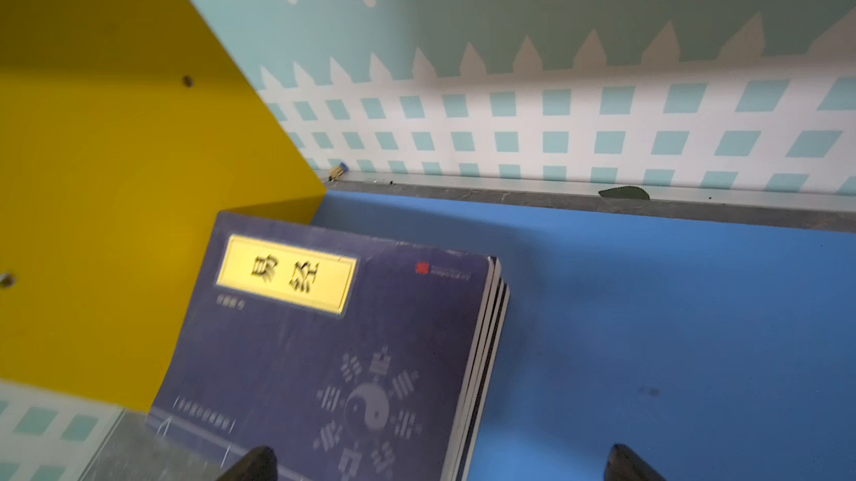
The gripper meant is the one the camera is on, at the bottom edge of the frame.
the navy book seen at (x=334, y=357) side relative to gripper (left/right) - left
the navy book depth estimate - 187 millimetres
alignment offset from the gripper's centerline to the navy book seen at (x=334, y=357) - left: 56 millimetres, down: 34 millimetres
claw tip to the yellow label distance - 145 millimetres
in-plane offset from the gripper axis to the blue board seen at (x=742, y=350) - right: 156 millimetres, down: 24 millimetres
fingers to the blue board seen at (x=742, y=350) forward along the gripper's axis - 78 millimetres
